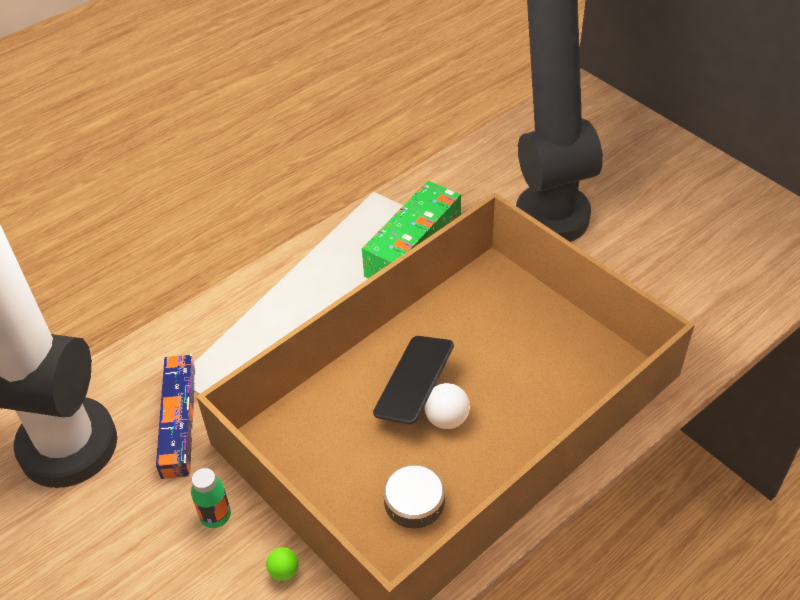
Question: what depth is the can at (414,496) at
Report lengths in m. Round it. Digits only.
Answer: 1.4

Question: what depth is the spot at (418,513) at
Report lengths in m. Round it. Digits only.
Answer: 1.4

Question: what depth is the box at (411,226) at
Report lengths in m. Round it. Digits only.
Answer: 1.7

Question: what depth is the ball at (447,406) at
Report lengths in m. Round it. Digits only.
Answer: 1.5

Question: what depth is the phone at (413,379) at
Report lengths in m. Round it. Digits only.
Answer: 1.5

